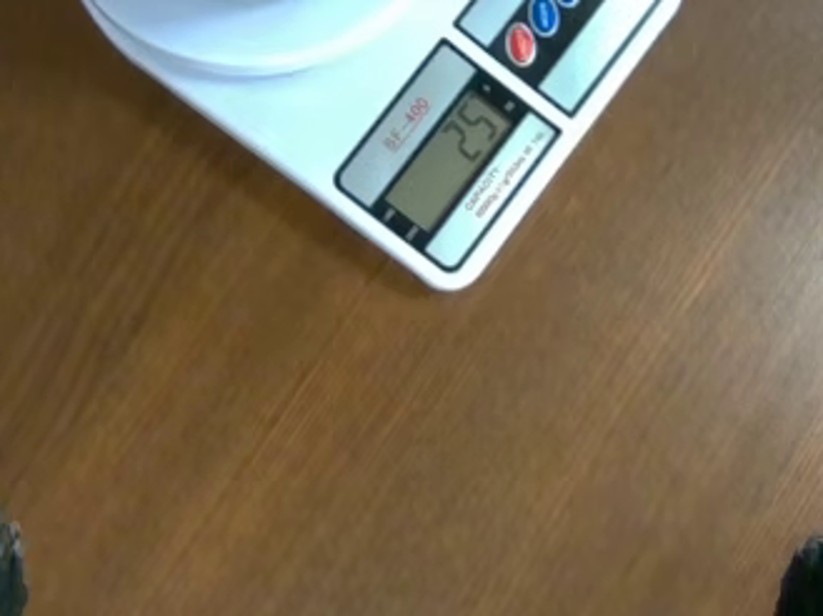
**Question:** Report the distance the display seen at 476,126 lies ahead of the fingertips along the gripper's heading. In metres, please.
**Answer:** 0.222m.

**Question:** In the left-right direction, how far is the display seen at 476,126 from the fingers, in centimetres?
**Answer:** Right: 2.3cm.

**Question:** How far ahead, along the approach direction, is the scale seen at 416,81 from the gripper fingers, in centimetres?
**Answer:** 22.8cm.

